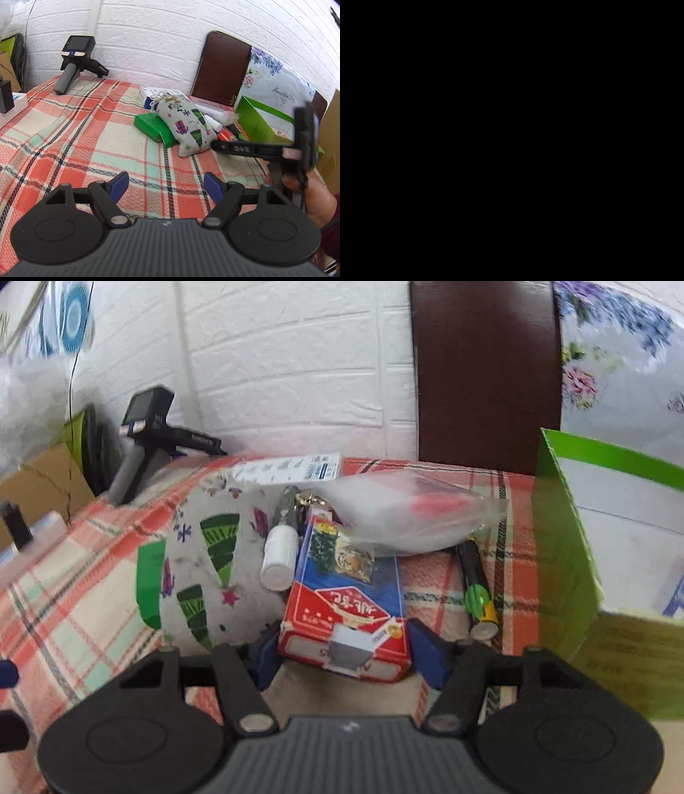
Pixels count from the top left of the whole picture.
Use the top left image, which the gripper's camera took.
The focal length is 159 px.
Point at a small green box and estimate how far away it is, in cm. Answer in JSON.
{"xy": [153, 125], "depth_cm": 26.4}
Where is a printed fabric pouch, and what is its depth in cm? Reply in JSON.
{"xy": [187, 128], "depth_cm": 25.6}
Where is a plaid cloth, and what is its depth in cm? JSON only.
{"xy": [63, 132], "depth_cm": 22.8}
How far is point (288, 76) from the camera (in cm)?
47.5
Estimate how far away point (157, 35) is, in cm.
42.9
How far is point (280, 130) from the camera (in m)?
0.48
